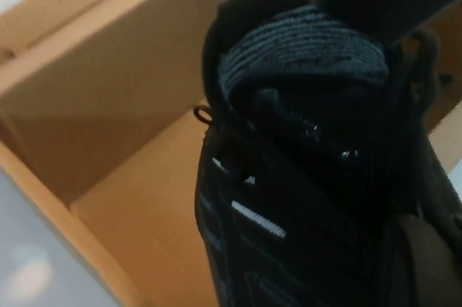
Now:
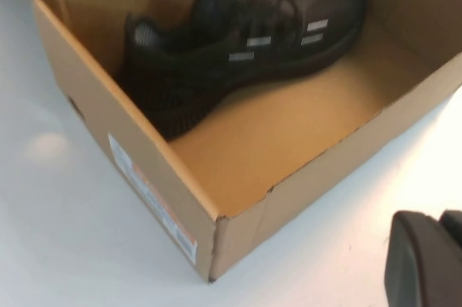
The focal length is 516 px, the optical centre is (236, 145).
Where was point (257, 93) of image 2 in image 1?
hidden
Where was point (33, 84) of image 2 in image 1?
[12, 211]
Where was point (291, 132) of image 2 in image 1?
hidden
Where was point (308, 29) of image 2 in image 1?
hidden
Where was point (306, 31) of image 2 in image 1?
hidden
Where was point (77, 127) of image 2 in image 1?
[65, 247]
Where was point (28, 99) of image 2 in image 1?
[9, 229]
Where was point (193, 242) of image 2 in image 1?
out of view
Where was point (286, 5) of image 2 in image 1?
hidden
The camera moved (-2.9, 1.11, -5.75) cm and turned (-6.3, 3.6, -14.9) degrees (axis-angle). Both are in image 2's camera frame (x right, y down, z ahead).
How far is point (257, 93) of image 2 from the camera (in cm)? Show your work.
In image 1: hidden, so can't triangulate
Depth by eye ≈ 49.3 cm
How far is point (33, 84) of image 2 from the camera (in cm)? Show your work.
In image 1: (12, 211)
Lens distortion: small
Corrected for the turn = (12, 211) rotated by (6.3, -3.6, 14.9) degrees = (-29, 90)
Parallax in x = -29 - 33 = -62 px
Pixels from centre = -29 - 236 = -265 px
Depth = (focal length · move right - pixels from centre · move ahead) / parallax = (516 · (-2.9) - (-265) · (-5.75)) / (-62) = (-1496.4 - 1523.75) / (-62) = -3020.15 / (-62) = 48.7 cm
